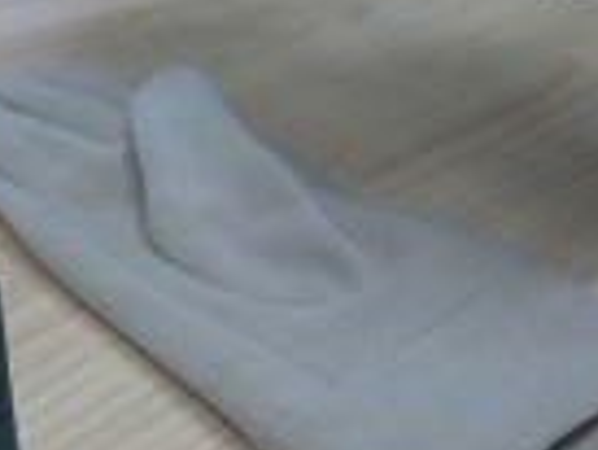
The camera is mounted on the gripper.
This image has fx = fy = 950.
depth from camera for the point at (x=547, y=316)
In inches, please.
approx. 8.7in
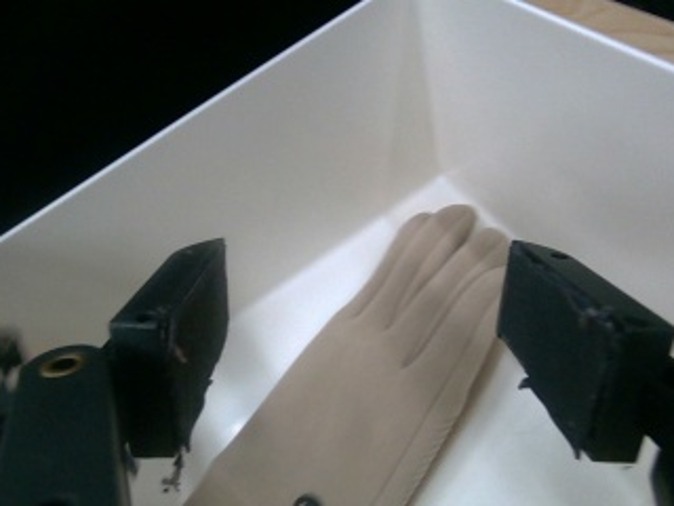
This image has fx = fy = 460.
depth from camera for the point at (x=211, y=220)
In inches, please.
approx. 9.4in
